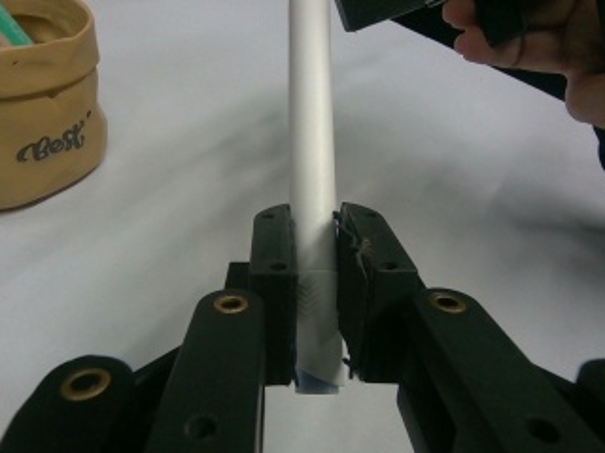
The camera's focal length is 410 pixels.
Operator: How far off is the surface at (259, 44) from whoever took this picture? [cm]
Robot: ~37.8 cm
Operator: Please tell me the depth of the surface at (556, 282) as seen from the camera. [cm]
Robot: ~26.0 cm
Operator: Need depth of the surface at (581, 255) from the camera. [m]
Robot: ~0.284 m
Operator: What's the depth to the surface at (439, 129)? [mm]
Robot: ~354 mm
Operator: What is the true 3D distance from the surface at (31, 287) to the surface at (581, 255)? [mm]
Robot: ~323 mm
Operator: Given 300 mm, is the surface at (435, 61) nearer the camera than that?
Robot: no
